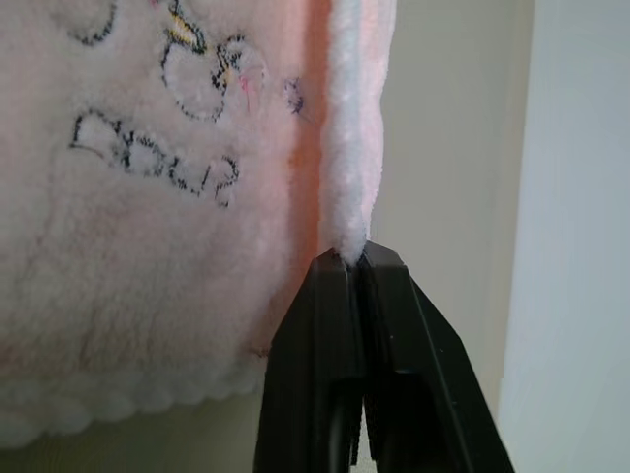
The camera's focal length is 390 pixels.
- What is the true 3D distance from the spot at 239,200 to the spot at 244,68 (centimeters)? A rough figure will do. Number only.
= 3
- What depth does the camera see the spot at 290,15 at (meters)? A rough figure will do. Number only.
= 0.10
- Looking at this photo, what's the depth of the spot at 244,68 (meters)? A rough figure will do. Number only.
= 0.10
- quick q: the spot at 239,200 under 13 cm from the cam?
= yes
